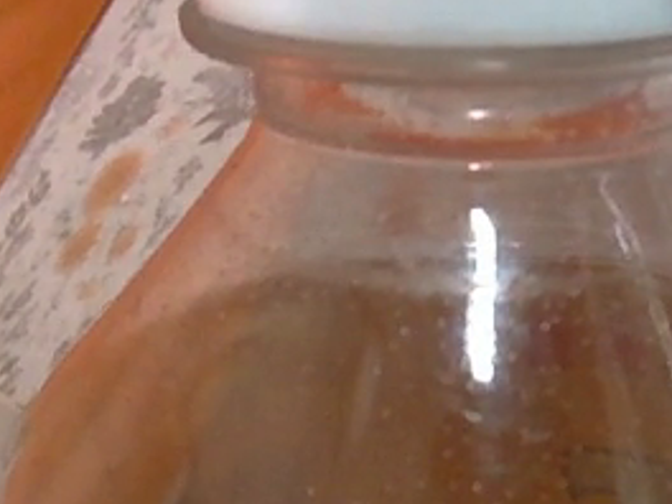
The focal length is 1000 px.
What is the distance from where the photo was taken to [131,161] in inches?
20.75

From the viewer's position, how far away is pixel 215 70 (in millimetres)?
529

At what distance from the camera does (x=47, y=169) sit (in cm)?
59.0

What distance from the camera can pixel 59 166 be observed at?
579 mm
